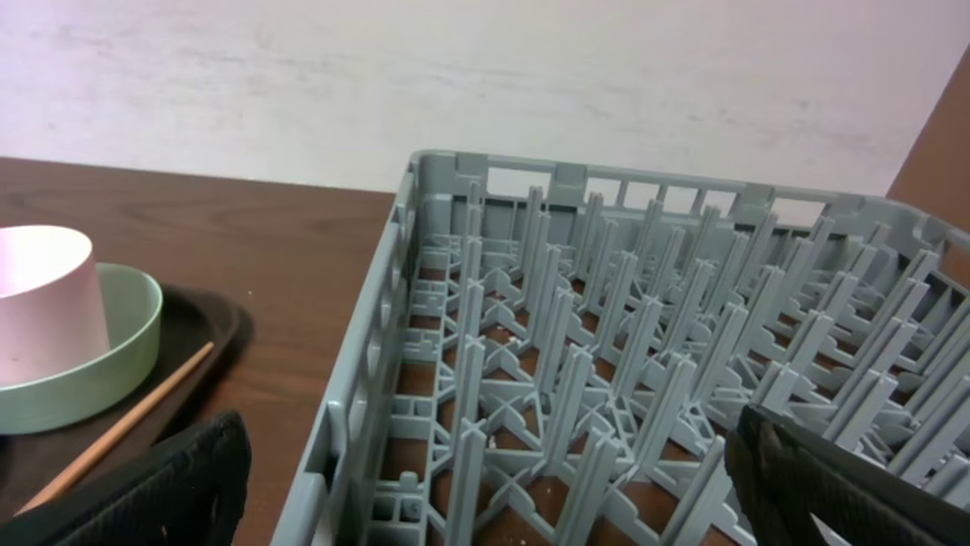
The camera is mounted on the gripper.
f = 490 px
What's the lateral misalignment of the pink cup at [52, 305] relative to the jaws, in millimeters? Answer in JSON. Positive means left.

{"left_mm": 216}

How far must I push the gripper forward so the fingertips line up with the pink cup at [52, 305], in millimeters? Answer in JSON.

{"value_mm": 142}

